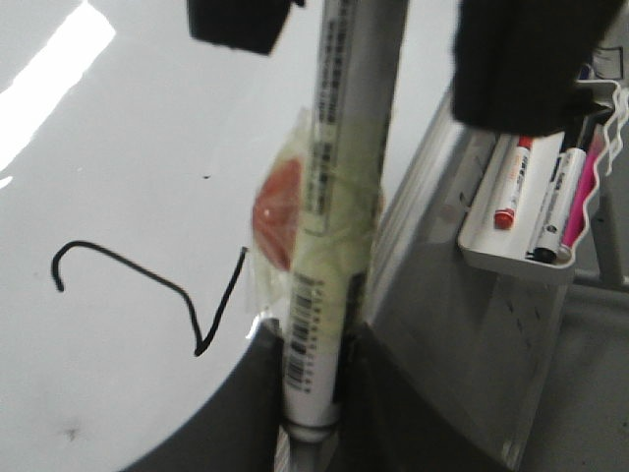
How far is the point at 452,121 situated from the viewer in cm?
27.6

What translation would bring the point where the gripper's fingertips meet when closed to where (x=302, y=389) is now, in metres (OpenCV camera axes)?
(-0.002, 0.001, -0.021)

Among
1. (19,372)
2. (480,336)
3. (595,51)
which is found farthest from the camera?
(480,336)

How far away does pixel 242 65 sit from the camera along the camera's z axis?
10.11 inches

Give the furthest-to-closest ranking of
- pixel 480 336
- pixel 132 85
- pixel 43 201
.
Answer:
pixel 480 336 > pixel 132 85 > pixel 43 201

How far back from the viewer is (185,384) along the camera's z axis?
0.657 ft

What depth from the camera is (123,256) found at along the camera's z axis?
21.0cm

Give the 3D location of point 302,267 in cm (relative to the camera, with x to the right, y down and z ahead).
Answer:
(-0.2, 1.0, 9.2)

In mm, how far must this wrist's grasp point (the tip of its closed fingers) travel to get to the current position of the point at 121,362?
114

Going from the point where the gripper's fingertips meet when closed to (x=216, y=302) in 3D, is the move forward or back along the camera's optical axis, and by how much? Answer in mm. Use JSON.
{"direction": "forward", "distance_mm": 97}

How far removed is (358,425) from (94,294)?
153mm

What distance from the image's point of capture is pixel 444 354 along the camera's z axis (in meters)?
0.394

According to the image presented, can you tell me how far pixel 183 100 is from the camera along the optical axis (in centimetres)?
24.1

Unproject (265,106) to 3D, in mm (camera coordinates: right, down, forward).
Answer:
(-26, -57, 252)

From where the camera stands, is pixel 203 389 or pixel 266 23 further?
pixel 203 389

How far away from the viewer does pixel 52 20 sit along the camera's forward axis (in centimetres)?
23.6

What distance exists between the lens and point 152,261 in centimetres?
21.2

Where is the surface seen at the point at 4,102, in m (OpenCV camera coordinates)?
(-0.138, -0.050, 0.217)

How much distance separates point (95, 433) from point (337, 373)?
136mm

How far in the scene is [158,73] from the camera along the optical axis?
24.2 centimetres

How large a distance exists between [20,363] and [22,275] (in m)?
0.034

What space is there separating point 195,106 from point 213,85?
0.016 m

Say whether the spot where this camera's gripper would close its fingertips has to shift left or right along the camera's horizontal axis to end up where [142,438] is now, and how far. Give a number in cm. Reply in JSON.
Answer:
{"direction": "left", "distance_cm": 6.7}

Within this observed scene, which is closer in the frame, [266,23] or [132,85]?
[266,23]

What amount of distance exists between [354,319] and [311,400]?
1.8cm

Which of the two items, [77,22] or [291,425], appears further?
[77,22]

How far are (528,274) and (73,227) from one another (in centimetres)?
30.6
